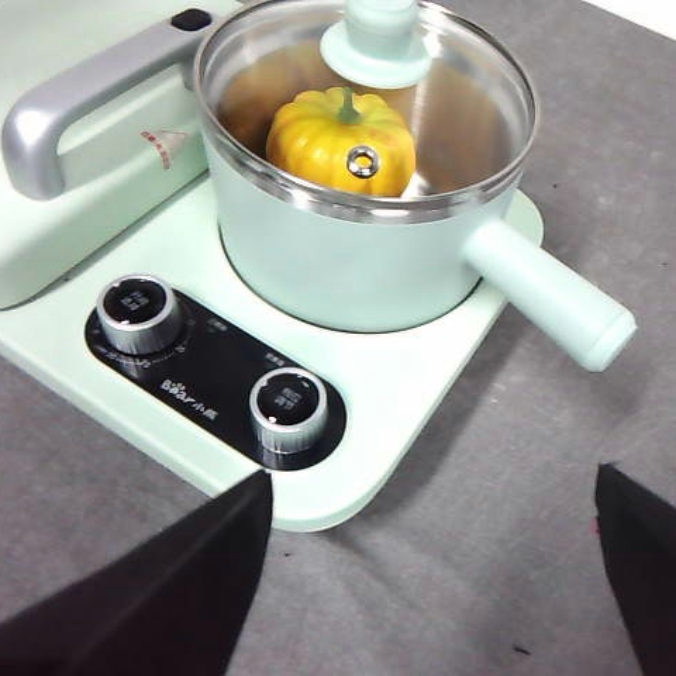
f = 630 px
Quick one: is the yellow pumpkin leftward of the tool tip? Yes
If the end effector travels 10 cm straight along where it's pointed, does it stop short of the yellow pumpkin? Yes
